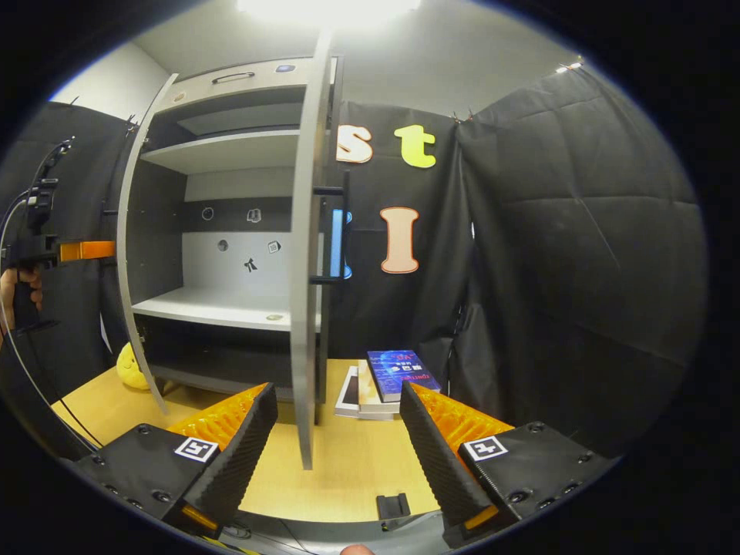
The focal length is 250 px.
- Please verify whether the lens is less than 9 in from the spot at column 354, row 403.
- No
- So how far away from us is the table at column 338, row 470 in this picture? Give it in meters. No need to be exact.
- 0.36 m
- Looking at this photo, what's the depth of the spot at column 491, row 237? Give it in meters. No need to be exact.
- 0.91 m
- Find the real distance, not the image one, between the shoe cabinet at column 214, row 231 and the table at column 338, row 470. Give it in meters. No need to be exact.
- 0.81 m
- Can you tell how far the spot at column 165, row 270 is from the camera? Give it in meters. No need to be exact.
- 0.55 m
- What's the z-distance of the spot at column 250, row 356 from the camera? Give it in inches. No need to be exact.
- 24 in
